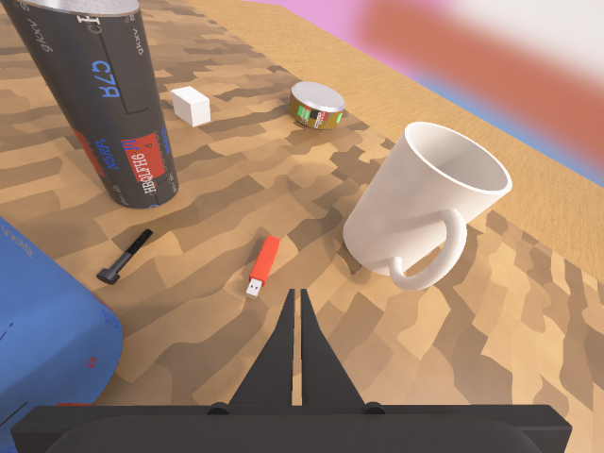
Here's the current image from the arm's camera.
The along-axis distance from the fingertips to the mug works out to three centimetres.
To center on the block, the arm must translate left.
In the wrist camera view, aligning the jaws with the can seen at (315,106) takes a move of two centimetres right and sixteen centimetres up.
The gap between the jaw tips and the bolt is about twelve centimetres.
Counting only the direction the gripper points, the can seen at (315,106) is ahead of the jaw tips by twenty-three centimetres.
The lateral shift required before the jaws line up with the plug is three centimetres left.
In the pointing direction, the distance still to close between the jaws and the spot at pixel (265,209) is eleven centimetres.
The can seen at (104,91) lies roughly fifteen centimetres from the fingertips.
